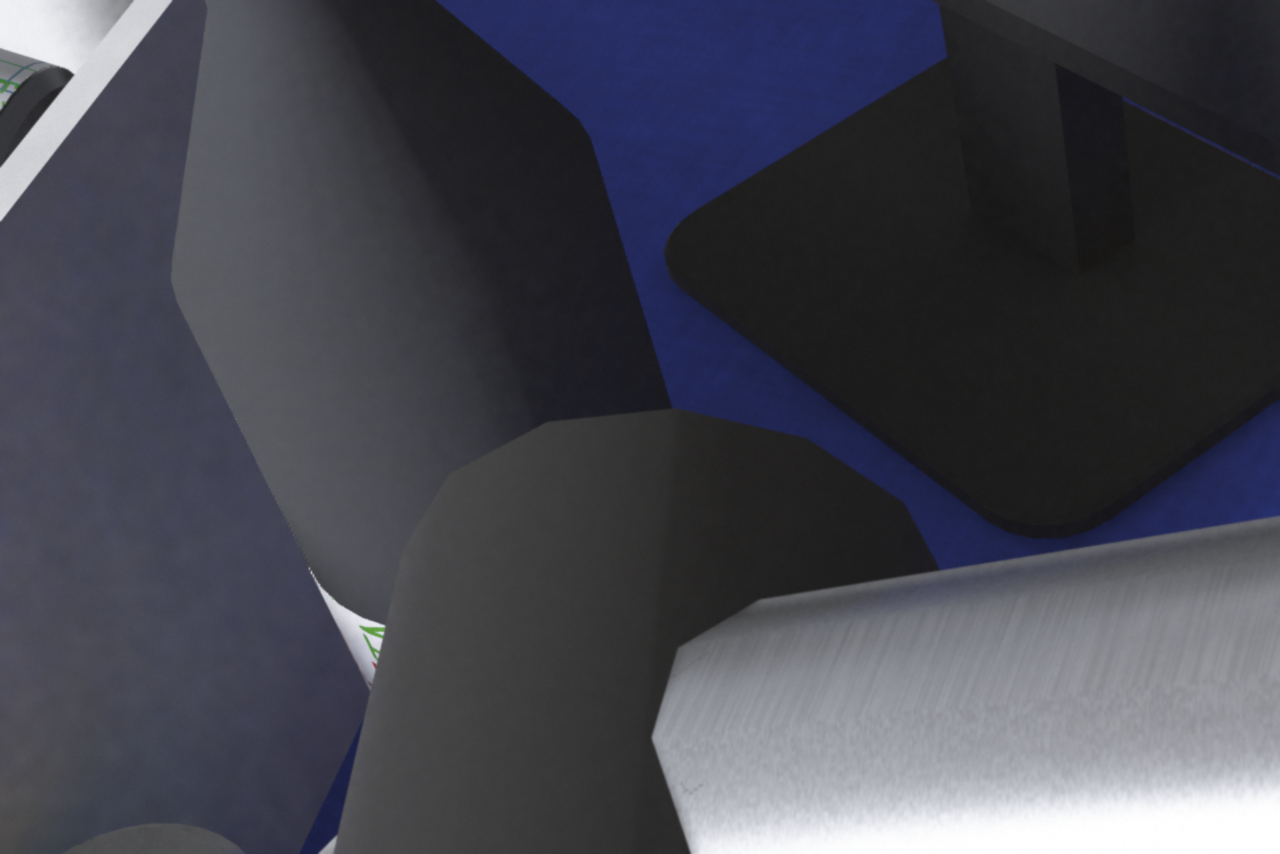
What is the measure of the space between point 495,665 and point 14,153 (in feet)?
0.880

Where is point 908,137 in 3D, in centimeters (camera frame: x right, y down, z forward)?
(9.9, -10.7, 76.7)

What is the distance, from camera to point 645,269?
76.3 cm

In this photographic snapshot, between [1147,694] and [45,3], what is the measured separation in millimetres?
562

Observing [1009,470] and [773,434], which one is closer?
[773,434]

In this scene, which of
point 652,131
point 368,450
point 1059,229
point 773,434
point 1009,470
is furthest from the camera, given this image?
point 652,131

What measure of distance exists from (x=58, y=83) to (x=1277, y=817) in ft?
1.464

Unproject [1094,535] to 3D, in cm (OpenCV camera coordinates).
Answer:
(13.6, 3.2, 61.8)

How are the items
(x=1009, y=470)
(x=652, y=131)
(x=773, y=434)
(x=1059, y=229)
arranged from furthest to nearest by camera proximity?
(x=652, y=131), (x=1059, y=229), (x=1009, y=470), (x=773, y=434)

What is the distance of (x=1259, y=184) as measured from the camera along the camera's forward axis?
70.1 cm

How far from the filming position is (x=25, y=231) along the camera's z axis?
475mm

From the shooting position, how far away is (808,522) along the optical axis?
11.43 inches

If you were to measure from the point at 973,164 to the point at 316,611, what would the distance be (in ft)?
0.898

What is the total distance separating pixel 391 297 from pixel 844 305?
349 millimetres

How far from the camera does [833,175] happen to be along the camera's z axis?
76.1 cm

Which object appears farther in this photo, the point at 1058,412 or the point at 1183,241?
the point at 1183,241

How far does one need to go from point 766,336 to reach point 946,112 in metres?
0.131

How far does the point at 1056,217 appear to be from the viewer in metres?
0.681

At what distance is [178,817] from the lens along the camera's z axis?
542mm

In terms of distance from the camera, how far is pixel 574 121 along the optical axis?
0.413 metres

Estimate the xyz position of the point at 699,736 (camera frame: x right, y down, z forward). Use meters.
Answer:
(0.007, 0.038, 0.252)

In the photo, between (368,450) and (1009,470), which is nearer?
(368,450)

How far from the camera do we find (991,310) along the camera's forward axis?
687 millimetres
